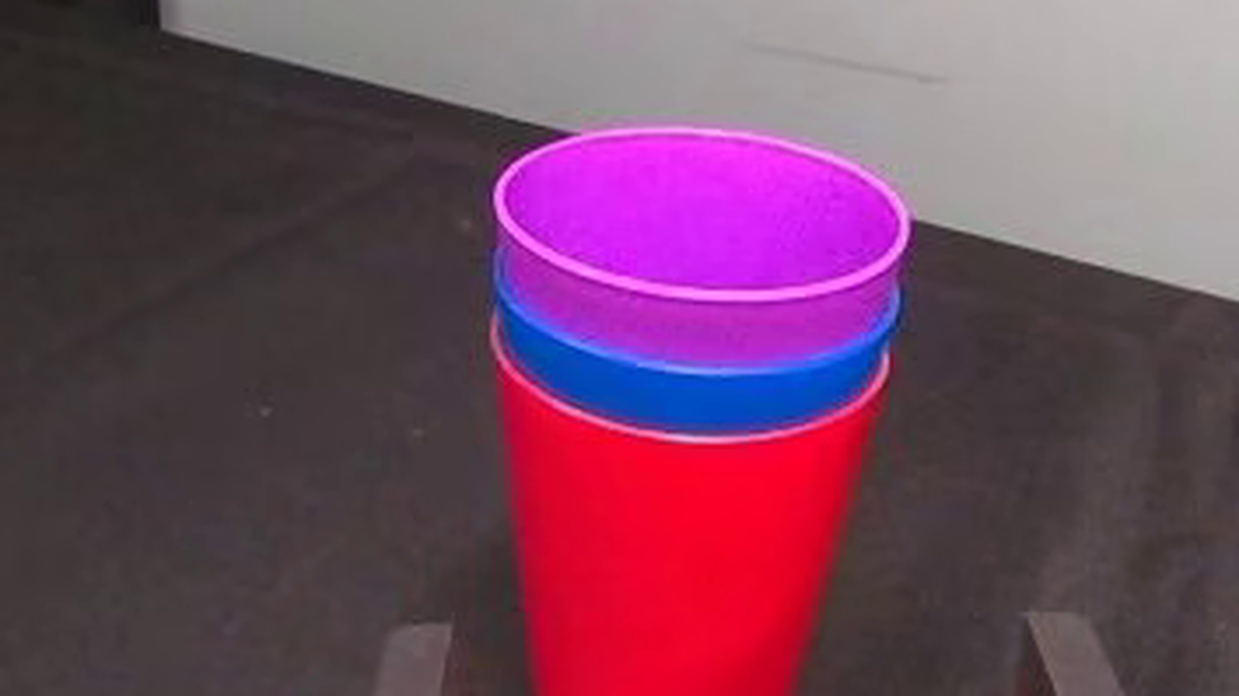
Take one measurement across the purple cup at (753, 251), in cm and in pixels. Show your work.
Physical size ≈ 6.1 cm
Endpoints: (502, 224), (899, 268)
Size in the image = √((899 - 502)² + (268 - 224)²) = 399 px
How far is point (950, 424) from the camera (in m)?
0.36
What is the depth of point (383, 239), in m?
0.43
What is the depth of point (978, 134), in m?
0.76
